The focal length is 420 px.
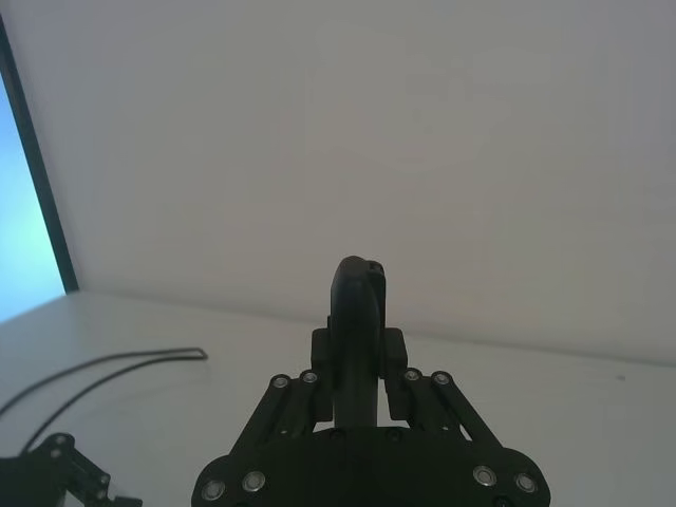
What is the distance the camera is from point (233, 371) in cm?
56.1

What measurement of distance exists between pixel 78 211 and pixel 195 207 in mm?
266

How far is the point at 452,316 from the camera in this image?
0.62m

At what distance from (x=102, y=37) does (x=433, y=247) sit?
0.59 metres

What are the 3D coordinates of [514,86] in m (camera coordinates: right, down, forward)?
(0.208, -0.200, 0.491)

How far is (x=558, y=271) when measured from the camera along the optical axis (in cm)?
55.5

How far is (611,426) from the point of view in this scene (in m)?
0.45

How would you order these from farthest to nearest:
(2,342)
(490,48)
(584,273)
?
(2,342)
(584,273)
(490,48)

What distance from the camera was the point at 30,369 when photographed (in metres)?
0.58

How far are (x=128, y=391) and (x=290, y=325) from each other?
0.24 m

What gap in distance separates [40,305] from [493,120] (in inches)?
32.58

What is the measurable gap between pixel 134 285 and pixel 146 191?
0.20 m

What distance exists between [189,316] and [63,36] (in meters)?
0.48

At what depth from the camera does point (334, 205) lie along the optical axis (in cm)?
61.5

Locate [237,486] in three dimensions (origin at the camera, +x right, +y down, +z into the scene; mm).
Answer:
(-25, 56, 99)

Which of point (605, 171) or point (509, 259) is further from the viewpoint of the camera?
point (509, 259)

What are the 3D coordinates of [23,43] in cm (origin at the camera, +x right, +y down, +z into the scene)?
(-51.7, -34.3, 67.3)

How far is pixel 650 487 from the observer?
374 millimetres

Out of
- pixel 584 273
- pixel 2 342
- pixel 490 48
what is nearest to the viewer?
pixel 490 48

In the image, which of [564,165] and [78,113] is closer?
[564,165]

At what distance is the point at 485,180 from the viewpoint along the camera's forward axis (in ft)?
1.77

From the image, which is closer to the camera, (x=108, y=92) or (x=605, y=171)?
(x=605, y=171)

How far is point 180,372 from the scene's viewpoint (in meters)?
0.56
